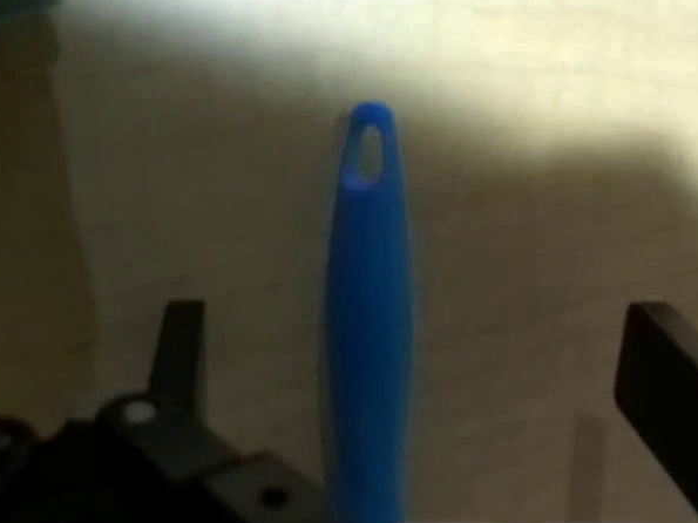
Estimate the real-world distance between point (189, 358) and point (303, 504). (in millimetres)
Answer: 47 mm.
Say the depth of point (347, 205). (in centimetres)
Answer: 16 cm.
